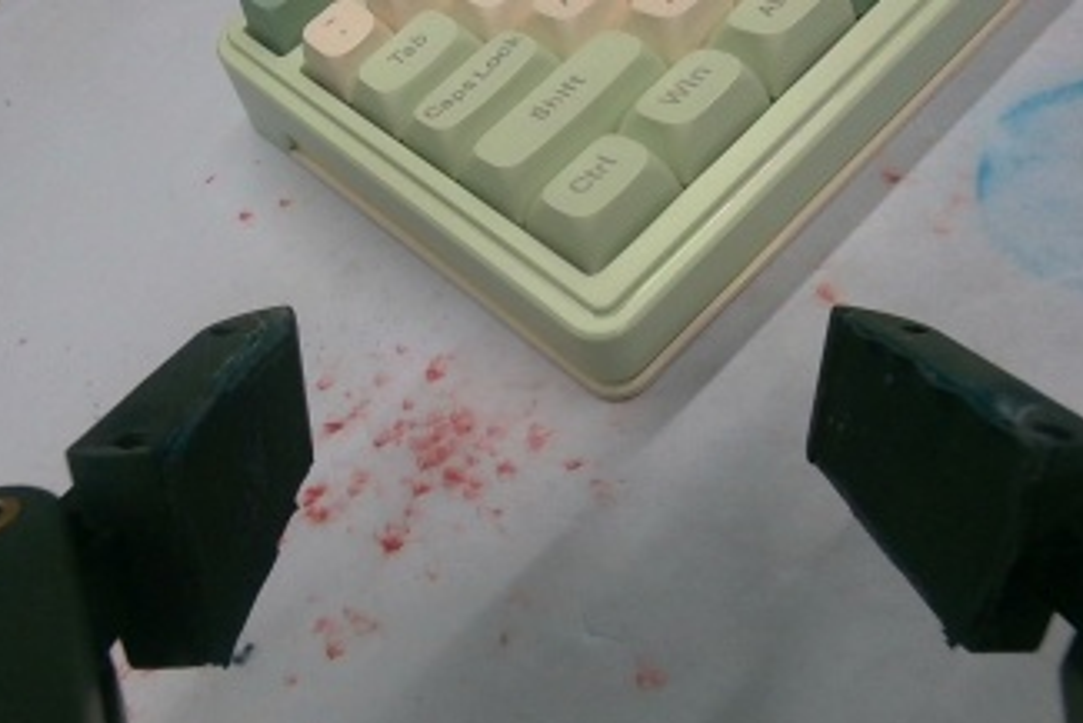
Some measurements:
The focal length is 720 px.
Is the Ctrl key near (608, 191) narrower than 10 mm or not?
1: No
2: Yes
1
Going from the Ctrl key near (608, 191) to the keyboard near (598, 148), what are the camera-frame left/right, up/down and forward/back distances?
Left 1 mm, up 9 mm, forward 5 mm
